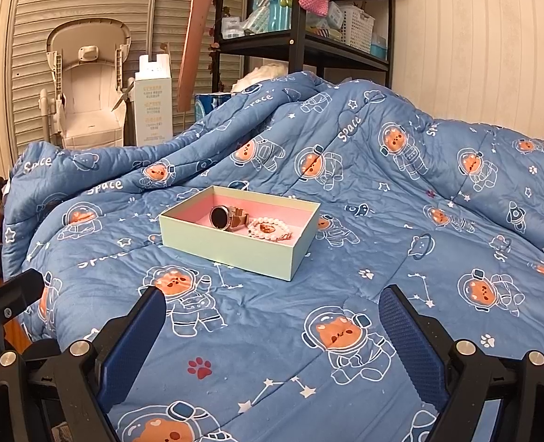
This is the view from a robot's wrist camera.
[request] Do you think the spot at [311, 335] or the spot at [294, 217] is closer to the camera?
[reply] spot at [311, 335]
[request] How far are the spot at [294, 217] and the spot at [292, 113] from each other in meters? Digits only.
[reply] 0.249
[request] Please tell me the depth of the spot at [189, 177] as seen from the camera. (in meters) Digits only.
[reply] 0.605
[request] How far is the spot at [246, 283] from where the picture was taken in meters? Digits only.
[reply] 0.339
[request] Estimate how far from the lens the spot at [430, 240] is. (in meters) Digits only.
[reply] 0.412
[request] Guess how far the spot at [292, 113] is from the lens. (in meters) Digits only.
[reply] 0.584
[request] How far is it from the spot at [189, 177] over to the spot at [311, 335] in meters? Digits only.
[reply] 0.450
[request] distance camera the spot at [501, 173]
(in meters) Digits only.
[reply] 0.465
